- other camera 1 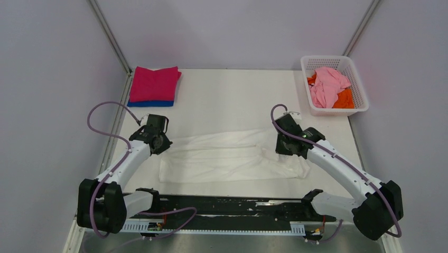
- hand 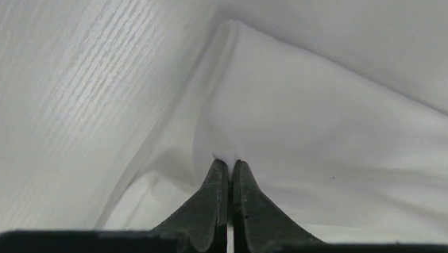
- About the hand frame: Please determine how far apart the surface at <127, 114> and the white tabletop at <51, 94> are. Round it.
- 4 centimetres or so.
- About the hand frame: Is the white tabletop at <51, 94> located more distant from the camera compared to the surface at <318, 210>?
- No
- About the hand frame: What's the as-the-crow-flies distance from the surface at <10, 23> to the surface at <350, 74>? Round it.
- I get 18 centimetres.
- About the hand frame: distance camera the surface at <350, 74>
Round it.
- Close to 19 centimetres.
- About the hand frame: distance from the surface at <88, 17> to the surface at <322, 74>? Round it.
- I get 12 centimetres.
